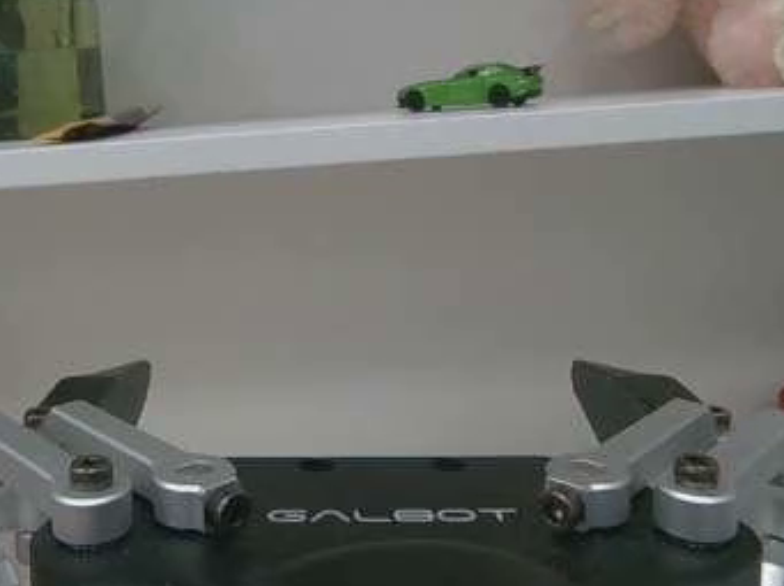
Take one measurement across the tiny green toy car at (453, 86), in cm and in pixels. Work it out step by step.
Real size: about 7.8 cm
Edge pixels: (400, 90), (540, 82)
Apparent size = sqrt((540 - 400)^2 + (90 - 82)^2) = 140 px
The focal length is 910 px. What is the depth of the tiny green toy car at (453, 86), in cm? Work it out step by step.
Depth = focal length * real size / apparent size = 910 * 7.8 / 140 = 50.7 cm
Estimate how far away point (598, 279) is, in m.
0.678
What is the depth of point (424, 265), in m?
0.677
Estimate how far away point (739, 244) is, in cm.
67.5
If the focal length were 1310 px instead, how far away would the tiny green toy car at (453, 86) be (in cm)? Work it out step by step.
Depth = focal length * real size / apparent size = 1310 * 7.8 / 140 = 73.0 cm
